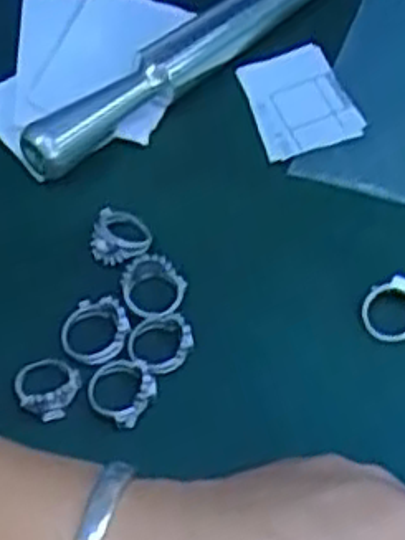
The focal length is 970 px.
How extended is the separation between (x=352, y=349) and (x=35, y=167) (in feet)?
0.444

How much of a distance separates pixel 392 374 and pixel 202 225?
9.0cm

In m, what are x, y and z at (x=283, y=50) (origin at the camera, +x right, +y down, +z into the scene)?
(0.032, -0.089, 0.406)

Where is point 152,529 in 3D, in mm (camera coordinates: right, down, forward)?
(-12, 63, 233)

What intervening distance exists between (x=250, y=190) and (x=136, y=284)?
0.060 metres

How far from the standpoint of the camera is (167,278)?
0.340m

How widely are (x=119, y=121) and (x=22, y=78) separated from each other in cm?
4.6

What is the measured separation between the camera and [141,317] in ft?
1.093

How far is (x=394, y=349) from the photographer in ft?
1.088

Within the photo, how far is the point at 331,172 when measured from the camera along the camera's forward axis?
369 mm

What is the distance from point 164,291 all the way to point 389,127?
0.368ft

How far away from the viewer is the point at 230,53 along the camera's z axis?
39.9 centimetres

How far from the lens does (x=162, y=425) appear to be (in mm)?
321

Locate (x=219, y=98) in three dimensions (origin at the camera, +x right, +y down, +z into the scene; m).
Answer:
(0.006, -0.068, 0.394)

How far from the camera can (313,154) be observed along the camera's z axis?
37.6 cm

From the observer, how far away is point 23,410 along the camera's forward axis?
1.031ft

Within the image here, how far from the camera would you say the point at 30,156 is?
364mm

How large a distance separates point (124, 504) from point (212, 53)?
212 mm
